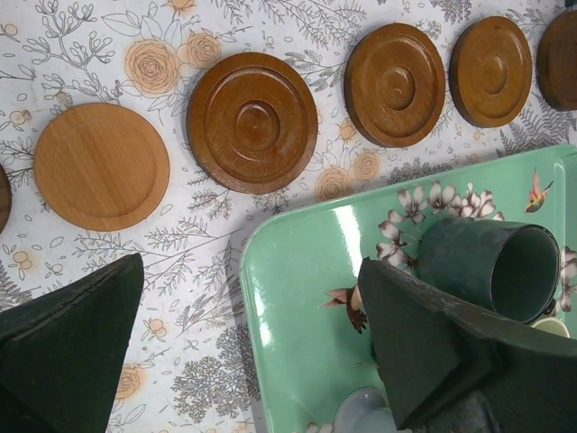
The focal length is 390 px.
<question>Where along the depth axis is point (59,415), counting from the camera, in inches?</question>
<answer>Roughly 3.3 in.</answer>
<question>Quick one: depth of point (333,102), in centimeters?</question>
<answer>The depth is 34.6 cm.</answer>
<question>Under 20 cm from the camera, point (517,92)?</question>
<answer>nope</answer>
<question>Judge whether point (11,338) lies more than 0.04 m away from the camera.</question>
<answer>yep</answer>
